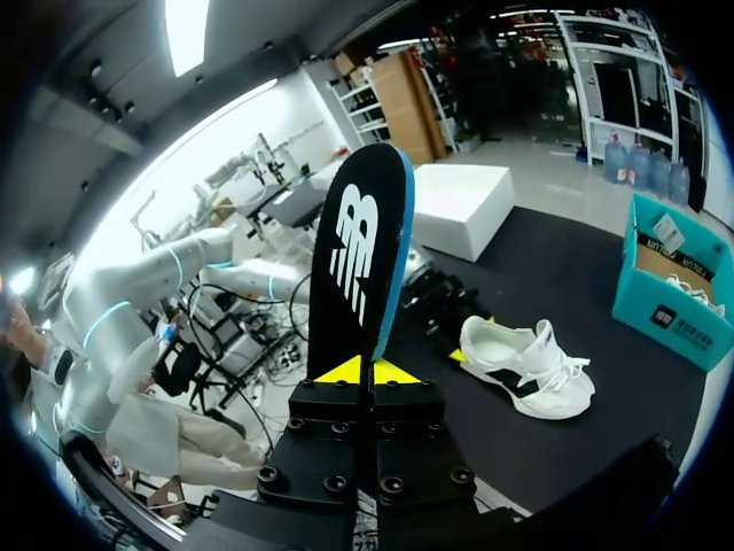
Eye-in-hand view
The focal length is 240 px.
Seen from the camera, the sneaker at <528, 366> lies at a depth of 29.1 cm.
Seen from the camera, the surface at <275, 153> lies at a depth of 352.0 cm.
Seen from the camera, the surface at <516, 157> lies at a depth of 241.3 cm.
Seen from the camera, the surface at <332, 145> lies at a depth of 465.5 cm.
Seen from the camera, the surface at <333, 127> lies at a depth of 451.6 cm.
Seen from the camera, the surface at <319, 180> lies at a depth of 174.0 cm.
